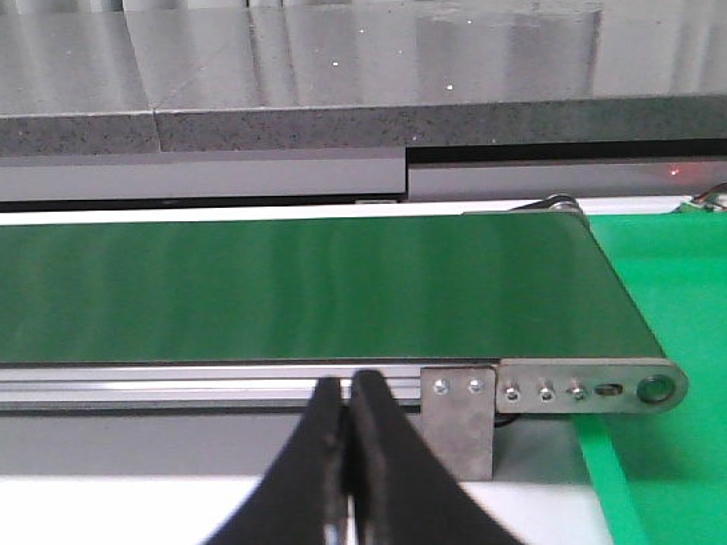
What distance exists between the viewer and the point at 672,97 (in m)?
0.547

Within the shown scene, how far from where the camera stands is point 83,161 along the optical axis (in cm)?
59.7

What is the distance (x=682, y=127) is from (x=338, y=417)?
555 millimetres

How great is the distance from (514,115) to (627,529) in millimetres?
370

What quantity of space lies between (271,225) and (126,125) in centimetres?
22.7

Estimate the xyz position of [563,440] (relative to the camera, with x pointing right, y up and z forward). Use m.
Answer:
(0.105, -0.088, 0.355)

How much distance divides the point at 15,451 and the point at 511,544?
1.191ft

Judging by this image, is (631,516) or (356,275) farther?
(356,275)

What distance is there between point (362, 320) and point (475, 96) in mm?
311

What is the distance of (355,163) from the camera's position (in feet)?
1.959

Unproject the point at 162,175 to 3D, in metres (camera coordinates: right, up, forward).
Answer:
(-0.187, 0.091, 0.603)

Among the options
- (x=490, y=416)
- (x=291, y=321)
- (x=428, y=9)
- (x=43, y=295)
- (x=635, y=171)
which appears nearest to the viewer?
(x=490, y=416)

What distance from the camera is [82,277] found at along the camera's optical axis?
14.88 inches

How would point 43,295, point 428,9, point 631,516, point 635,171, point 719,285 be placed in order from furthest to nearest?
point 428,9 → point 635,171 → point 719,285 → point 43,295 → point 631,516

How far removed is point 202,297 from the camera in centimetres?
35.4

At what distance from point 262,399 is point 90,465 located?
110 mm

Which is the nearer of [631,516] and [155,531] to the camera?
[631,516]

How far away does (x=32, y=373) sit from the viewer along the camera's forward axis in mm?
310

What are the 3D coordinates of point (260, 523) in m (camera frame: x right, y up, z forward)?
(-0.011, -0.027, 0.072)

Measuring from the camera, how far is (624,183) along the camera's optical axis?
23.85 inches

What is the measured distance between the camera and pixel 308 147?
0.577m

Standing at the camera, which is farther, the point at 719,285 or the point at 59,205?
the point at 59,205

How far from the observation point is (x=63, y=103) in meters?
0.598
